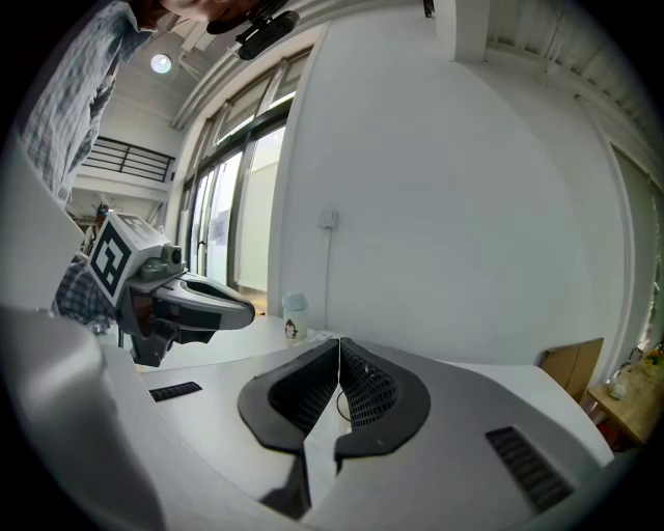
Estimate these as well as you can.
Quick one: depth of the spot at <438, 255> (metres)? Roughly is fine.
~0.53 metres

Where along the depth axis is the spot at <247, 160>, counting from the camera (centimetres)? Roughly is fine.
~155 centimetres

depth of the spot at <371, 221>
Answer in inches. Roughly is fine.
~25 inches

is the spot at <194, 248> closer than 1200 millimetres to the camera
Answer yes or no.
no

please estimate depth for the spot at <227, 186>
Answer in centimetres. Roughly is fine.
~174 centimetres

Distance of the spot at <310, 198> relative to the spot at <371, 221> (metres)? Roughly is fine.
~0.35 metres

